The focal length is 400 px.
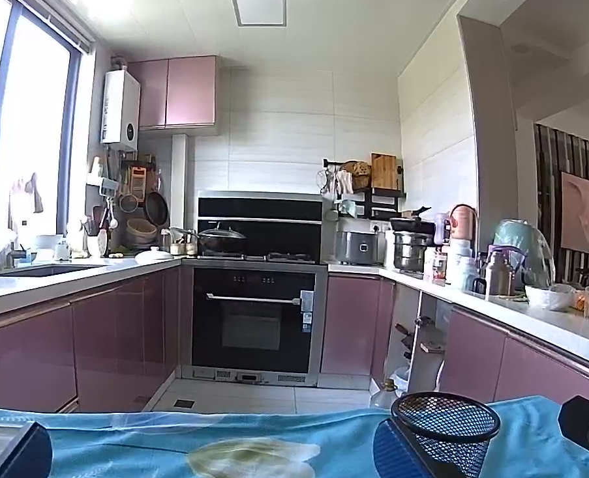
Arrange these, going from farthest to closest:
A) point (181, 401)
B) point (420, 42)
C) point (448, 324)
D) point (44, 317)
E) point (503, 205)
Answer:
point (420, 42)
point (181, 401)
point (503, 205)
point (448, 324)
point (44, 317)

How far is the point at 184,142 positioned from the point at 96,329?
2.000 meters

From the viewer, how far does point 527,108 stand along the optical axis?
3.042 m

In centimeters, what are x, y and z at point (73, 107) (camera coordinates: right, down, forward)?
(-134.2, -90.2, 219.7)

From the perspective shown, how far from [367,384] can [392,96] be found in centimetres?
219.6

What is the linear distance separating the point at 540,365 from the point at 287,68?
2.794 meters

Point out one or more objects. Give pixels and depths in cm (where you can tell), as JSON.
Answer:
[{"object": "counter", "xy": [560, 320]}, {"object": "oven", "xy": [254, 320], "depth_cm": 244.7}, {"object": "cup", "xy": [446, 443], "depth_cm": 23.2}]

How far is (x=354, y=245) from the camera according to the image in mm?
2657

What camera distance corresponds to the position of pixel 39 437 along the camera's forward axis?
0.257 feet

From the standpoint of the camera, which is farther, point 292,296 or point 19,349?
point 292,296

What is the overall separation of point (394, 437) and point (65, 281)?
1.128 metres

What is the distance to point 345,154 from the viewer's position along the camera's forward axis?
9.994 ft

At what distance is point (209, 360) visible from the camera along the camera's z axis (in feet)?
7.995

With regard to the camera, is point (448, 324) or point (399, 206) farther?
point (399, 206)

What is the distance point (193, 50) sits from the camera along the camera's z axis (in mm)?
2632

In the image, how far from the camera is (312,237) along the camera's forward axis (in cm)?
287.5

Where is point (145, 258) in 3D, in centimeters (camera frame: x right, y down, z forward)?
(-80.1, 9.3, 207.6)

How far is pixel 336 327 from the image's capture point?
8.072 ft
